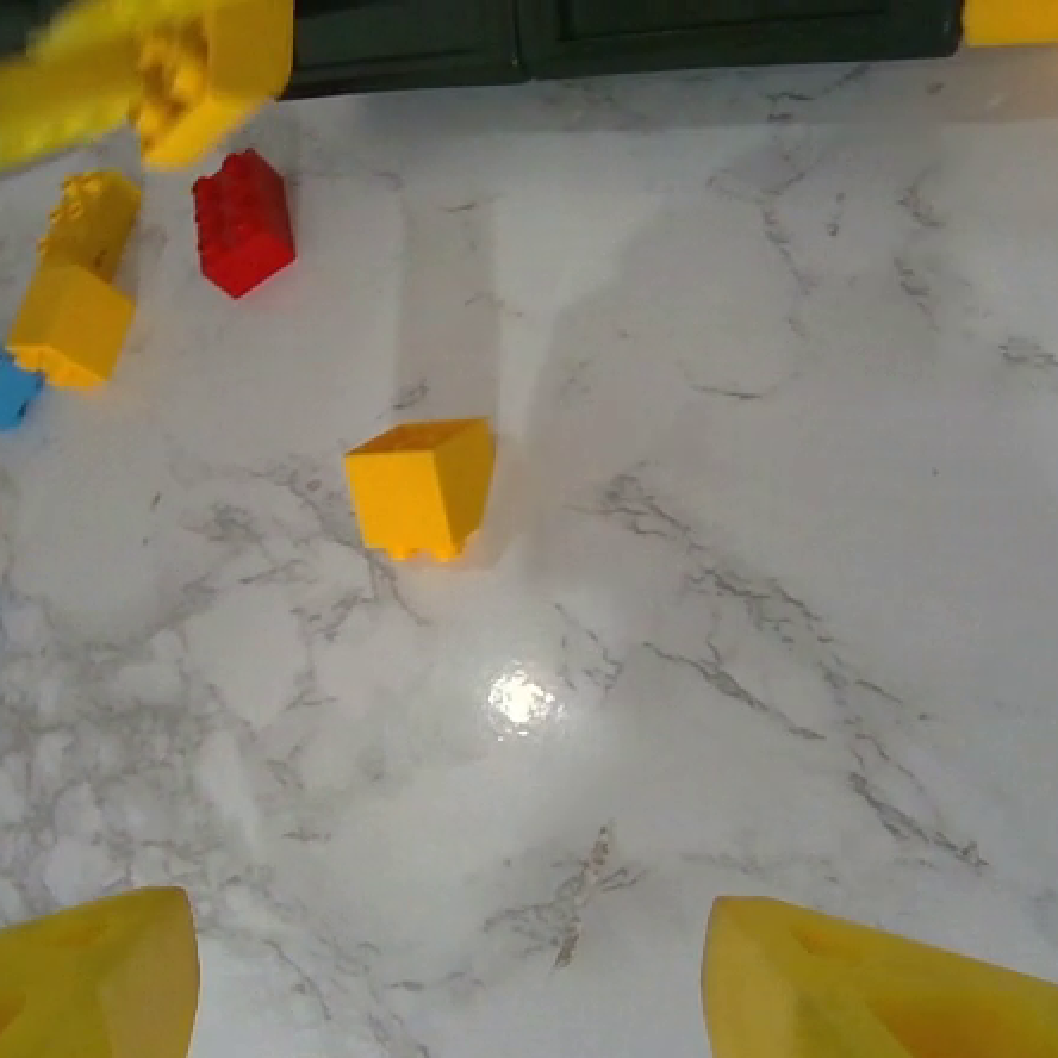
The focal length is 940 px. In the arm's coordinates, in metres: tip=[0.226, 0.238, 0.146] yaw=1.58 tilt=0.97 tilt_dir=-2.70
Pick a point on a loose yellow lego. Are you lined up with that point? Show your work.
Loose yellow lego: pixel (422, 484)
Going straight down, the gripper lands at: (779, 967)
Offset right in the image: about -0.072 m
Offset up in the image: about 0.122 m
Image right, in the arm's axes = (cos(yaw), sin(yaw)) = (cos(1.58), sin(1.58)) = (-0.009, 1.000)
Image up, in the arm's axes = (-sin(yaw), cos(yaw)) = (-1.000, -0.009)
Move = offset right * image right + offset up * image up = -0.072 * (-0.009, 1.000) + 0.122 * (-1.000, -0.009) = (-0.121, -0.073) m
Target = tip + move = (0.226, 0.238) + (-0.121, -0.073) = (0.105, 0.165) m
Distance to move = sqrt((-0.121)^2 + (-0.073)^2) = 0.141 m
Lined up (within 0.02 m)? 0.141 >= 0.02, so no
